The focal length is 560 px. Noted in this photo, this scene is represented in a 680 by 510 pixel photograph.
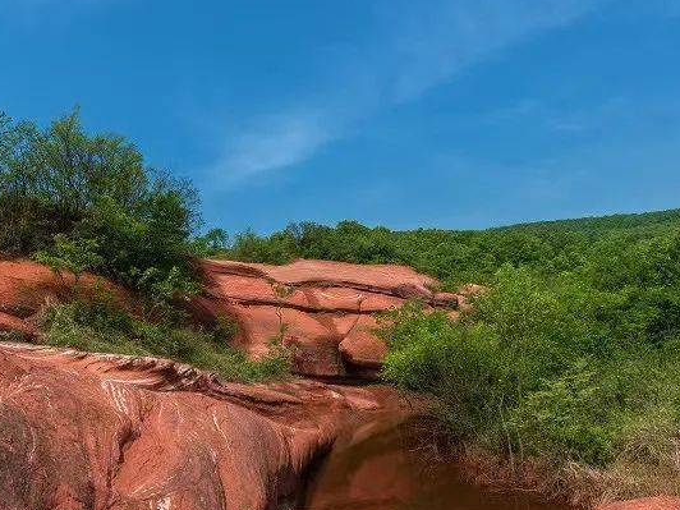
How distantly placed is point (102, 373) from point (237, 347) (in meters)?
12.8

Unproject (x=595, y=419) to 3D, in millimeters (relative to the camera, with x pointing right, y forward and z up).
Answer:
(4336, 9541, -2868)

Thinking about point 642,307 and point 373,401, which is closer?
point 642,307

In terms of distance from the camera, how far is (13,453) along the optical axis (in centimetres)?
339

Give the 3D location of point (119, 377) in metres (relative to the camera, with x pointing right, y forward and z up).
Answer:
(-2.75, 6.72, -1.55)

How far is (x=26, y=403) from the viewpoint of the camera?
3.98 meters

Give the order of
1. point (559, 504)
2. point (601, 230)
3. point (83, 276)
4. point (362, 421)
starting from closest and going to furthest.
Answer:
point (559, 504), point (83, 276), point (362, 421), point (601, 230)

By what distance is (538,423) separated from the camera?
32.0 feet

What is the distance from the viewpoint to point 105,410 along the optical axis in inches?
187

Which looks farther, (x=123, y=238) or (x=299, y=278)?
(x=299, y=278)

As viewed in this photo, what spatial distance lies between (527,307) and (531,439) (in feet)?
9.10

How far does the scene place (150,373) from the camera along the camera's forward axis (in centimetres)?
741

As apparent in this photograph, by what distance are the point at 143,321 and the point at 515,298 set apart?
938cm

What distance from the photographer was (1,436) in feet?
11.3

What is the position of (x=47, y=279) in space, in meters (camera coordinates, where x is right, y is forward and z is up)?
(-7.22, 13.51, -0.66)

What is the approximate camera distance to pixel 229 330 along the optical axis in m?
19.2

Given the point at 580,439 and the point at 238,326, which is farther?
the point at 238,326

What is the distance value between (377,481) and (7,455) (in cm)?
891

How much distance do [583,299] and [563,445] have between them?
21.3 ft

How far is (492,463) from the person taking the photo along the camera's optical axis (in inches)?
394

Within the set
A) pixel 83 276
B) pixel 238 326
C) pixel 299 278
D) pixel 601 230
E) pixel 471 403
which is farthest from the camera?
pixel 601 230

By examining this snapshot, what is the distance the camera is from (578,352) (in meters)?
12.3

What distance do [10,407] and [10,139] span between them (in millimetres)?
13471
